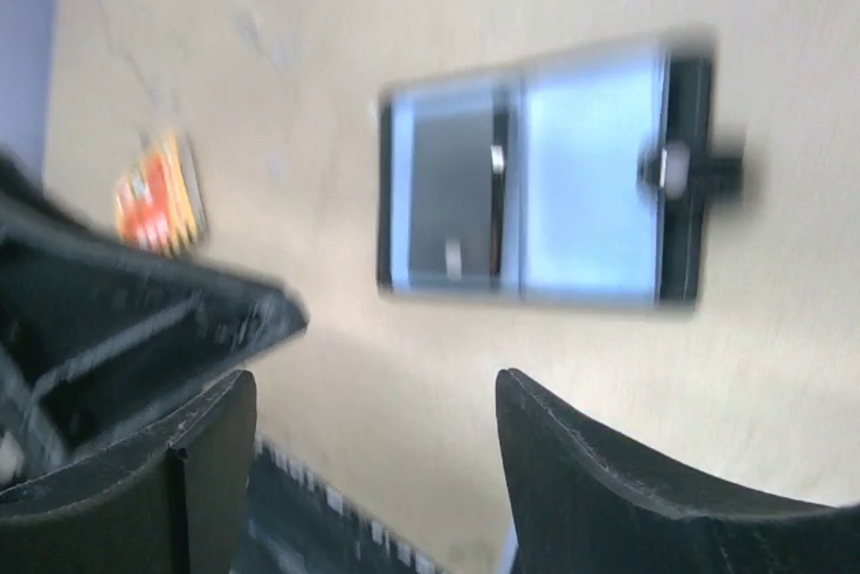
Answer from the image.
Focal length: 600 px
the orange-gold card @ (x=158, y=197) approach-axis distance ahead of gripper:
27 centimeters
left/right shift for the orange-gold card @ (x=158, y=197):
left by 17 centimeters
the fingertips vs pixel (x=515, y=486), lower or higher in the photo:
higher
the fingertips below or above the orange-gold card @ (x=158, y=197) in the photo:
below
